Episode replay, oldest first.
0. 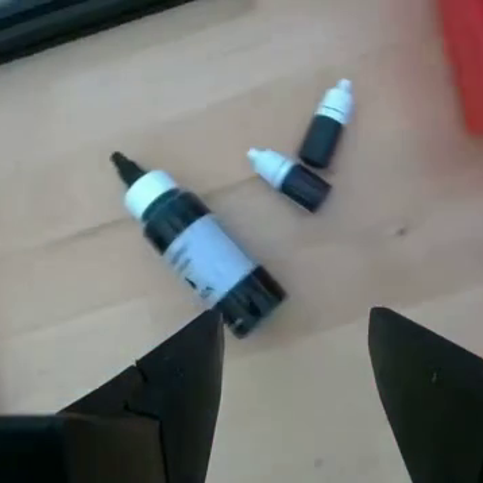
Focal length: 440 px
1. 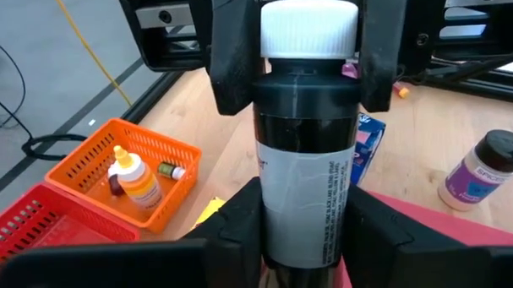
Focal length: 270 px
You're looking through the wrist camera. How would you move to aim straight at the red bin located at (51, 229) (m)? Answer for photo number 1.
left 0.279 m; down 0.160 m
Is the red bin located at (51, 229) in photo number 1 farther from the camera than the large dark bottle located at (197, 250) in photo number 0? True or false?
true
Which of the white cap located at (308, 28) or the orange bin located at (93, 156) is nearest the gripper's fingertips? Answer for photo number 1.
the white cap
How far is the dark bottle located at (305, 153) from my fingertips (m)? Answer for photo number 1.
0.040 m
